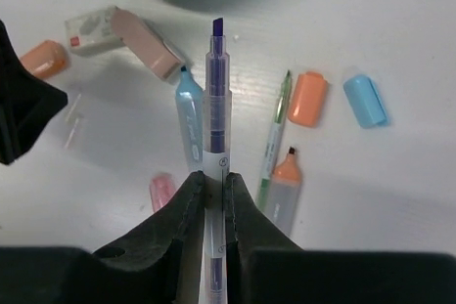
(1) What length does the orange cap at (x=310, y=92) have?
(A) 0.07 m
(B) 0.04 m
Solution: (B) 0.04 m
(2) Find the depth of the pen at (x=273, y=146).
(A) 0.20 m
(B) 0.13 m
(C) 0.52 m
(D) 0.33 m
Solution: (D) 0.33 m
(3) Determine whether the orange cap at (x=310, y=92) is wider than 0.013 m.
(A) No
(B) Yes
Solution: (B) Yes
